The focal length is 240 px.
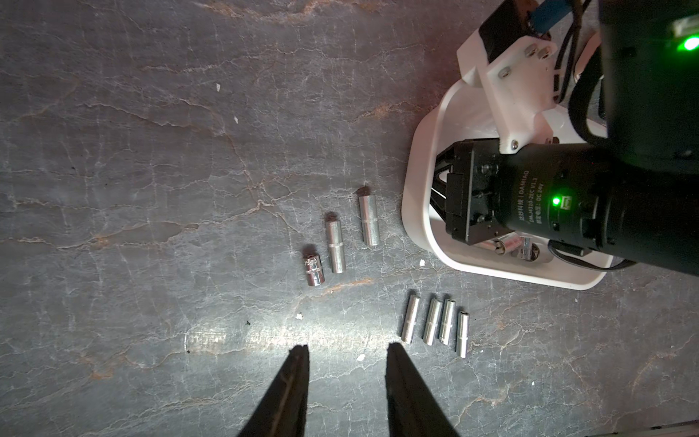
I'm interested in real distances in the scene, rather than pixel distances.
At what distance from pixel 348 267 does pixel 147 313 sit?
7.02 inches

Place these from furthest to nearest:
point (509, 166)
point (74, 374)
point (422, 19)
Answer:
point (422, 19)
point (74, 374)
point (509, 166)

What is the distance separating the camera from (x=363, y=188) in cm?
25.6

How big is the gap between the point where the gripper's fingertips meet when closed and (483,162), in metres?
0.147

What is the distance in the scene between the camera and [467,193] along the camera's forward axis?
17.0 cm

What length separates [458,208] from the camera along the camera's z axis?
17.7cm

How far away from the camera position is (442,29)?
0.912 feet

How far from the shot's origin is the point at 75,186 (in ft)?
0.628

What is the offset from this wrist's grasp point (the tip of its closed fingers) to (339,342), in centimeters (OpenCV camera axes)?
(-0.8, 7.0, 15.7)

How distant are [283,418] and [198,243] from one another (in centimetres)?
19.3

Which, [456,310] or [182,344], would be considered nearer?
[182,344]

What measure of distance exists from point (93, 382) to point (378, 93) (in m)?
0.348

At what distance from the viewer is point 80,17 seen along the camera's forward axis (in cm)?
19.0

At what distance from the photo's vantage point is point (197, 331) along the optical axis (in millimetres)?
217

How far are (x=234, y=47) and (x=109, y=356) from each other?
26.7 cm

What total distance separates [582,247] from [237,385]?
11.15 inches

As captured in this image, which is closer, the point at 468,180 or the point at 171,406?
the point at 468,180

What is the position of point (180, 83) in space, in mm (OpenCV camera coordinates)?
(-143, -107, 210)

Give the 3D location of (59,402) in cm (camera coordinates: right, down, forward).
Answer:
(-22.5, 13.6, 19.1)

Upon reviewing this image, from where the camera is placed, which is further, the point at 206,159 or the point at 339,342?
the point at 339,342

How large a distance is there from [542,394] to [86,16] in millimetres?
617

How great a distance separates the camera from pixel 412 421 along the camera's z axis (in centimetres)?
6.2

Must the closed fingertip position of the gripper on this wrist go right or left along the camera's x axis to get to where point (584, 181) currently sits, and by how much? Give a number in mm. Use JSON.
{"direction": "right", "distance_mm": 130}

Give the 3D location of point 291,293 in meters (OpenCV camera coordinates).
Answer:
(-0.054, 0.069, 0.238)

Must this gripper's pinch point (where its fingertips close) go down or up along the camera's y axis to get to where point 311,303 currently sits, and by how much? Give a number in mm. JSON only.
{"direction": "down", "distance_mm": 30}

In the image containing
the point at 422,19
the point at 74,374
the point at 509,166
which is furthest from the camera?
the point at 422,19

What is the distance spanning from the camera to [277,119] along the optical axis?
232mm
